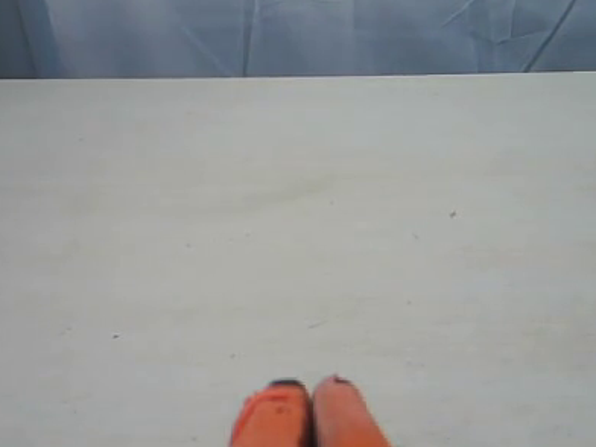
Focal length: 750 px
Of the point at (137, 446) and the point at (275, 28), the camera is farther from the point at (275, 28).
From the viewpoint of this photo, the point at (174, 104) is 664 millimetres away.
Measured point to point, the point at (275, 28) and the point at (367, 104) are 187 millimetres apart.
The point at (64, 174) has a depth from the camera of 560 millimetres.
